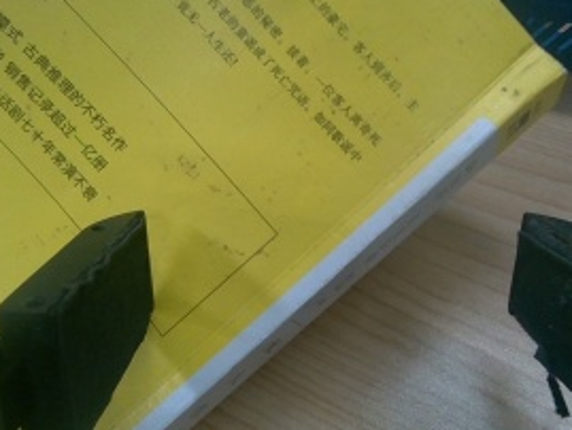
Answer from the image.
Prompt: What's the distance between the surface at column 339, row 3 and the surface at column 356, row 237 in mm? Return JSON.
Response: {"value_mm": 55}

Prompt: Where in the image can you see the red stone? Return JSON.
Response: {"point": null}

Prompt: As seen in the photo, which lies farther from the camera: the surface at column 362, row 171 or the surface at column 43, row 350? Return JSON.
Response: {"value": "surface at column 362, row 171"}

